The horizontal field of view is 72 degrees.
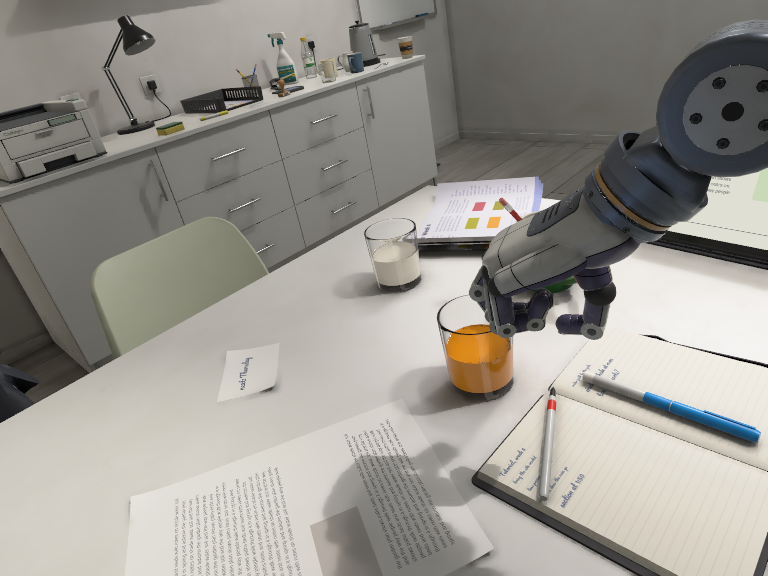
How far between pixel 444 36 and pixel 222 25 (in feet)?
6.222

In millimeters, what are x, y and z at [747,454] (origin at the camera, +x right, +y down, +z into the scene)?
(309, 141, 450)

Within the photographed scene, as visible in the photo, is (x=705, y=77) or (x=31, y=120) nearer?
(x=705, y=77)

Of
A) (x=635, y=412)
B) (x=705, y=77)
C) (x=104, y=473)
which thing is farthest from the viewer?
(x=104, y=473)

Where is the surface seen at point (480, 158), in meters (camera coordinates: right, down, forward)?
(0.700, -0.939, 3.840)

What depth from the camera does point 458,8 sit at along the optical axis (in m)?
3.905

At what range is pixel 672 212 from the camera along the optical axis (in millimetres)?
299

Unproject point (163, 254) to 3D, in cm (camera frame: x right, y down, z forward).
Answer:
(-50.3, -7.6, 121.0)

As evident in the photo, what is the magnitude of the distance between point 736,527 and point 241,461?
0.445 metres

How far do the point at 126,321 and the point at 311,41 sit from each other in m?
2.539

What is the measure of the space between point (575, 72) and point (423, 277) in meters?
3.294

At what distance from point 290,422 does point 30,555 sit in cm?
26.8

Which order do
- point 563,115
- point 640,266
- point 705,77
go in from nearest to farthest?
point 705,77
point 640,266
point 563,115

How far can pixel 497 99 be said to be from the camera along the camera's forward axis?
4.034 m

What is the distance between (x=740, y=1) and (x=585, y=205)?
3370 mm

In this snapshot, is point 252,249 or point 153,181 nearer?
point 252,249

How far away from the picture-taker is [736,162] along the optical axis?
26.5cm

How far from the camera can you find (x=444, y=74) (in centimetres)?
412.7

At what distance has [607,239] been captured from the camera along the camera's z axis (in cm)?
32.3

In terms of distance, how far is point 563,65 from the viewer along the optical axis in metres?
3.583

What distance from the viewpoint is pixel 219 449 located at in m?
0.581

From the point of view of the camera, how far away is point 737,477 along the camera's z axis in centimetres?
43.3

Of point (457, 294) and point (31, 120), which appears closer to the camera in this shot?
point (457, 294)
